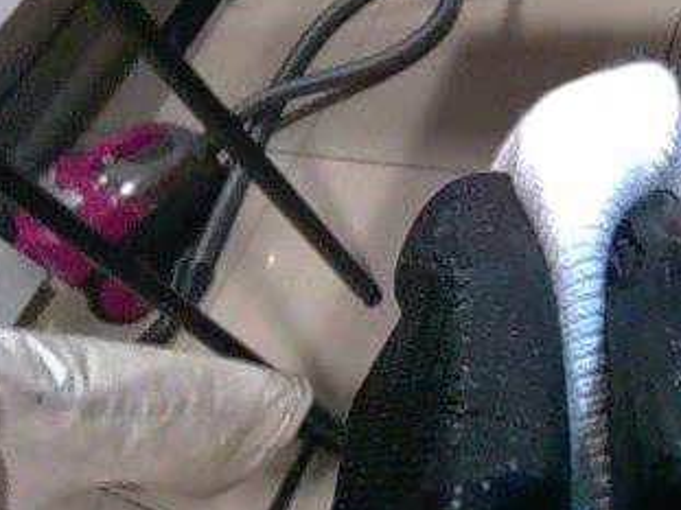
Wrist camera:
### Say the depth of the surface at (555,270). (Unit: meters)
0.071 m or so.

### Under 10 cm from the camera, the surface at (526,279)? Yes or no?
yes

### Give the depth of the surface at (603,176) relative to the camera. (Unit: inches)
Roughly 2.9 in from the viewpoint.

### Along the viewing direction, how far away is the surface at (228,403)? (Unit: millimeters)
Somewhere near 668 mm.

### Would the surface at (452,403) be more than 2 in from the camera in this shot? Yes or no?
yes

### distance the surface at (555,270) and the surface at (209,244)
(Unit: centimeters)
About 123.0 cm.

